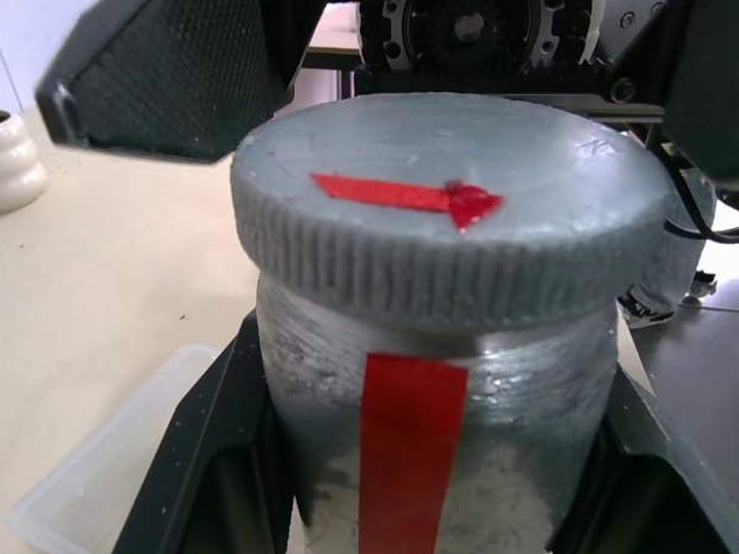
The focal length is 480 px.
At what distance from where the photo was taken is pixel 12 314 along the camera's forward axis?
1.117 feet

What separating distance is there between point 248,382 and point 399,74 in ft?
0.279

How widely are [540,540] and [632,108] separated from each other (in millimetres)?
86

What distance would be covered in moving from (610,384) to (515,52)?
81 millimetres

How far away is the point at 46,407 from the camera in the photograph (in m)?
0.270

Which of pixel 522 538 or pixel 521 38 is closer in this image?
pixel 522 538

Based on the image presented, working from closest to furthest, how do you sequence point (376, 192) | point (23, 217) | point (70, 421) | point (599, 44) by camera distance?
1. point (376, 192)
2. point (599, 44)
3. point (70, 421)
4. point (23, 217)

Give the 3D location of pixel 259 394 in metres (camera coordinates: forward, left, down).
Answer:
(0.064, 0.015, 0.016)

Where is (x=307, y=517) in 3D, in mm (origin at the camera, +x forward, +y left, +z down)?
(69, 9, 35)

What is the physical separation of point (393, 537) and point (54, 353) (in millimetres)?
322

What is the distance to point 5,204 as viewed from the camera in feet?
1.517

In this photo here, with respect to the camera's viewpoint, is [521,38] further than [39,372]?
No

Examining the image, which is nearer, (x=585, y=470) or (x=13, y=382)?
(x=585, y=470)

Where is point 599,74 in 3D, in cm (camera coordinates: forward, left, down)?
(10.1, -5.0, -4.4)

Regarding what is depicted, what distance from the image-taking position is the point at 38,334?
12.69 inches

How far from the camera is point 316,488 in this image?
6.4cm

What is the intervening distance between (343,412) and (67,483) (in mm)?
231

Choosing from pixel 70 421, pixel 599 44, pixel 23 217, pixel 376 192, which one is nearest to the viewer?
pixel 376 192

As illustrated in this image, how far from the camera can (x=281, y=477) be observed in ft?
0.221

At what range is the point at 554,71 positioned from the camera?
0.107 meters

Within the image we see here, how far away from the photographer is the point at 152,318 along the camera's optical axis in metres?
0.335

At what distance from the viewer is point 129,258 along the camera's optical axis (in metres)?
0.398

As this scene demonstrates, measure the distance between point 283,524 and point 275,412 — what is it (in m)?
0.018
